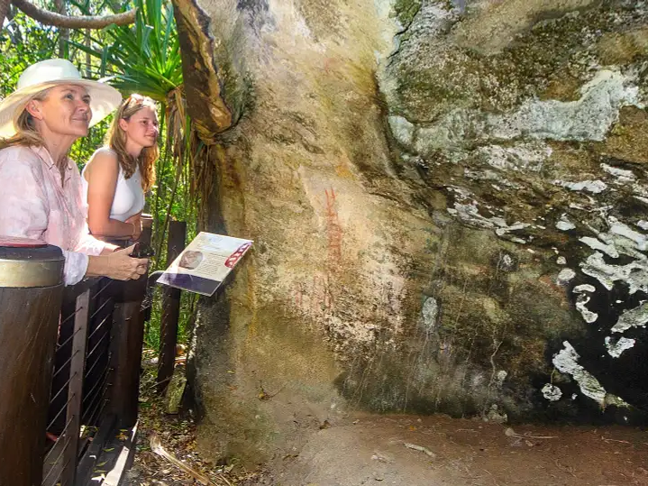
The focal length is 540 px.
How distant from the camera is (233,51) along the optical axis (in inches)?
113

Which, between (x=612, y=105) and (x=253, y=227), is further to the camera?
(x=253, y=227)

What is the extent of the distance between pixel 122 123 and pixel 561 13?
7.58 feet

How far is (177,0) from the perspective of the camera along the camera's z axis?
2753mm

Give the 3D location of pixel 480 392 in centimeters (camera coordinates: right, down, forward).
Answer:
(90, 86, 311)

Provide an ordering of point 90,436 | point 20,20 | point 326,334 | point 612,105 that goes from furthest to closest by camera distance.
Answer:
point 20,20 → point 326,334 → point 90,436 → point 612,105

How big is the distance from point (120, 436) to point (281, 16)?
7.84 feet

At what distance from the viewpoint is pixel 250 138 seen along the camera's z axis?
3181mm

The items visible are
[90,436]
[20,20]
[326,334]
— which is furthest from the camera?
[20,20]

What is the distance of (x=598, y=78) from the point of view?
89.5 inches

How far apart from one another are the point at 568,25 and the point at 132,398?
9.25 feet

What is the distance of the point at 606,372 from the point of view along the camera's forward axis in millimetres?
2941

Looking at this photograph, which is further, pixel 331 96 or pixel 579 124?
pixel 331 96

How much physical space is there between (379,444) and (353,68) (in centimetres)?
198

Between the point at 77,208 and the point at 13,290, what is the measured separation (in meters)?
1.31

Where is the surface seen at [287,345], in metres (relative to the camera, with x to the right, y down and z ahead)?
(-0.22, 0.64, 3.34)

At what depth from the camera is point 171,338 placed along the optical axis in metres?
4.16

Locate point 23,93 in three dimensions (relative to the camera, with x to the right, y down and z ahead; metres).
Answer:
(-1.28, -0.64, 2.30)

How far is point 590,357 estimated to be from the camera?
2962 millimetres

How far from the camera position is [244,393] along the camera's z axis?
337 centimetres

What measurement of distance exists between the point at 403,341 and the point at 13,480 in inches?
87.9

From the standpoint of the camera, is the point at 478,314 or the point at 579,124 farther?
the point at 478,314

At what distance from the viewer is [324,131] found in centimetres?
300
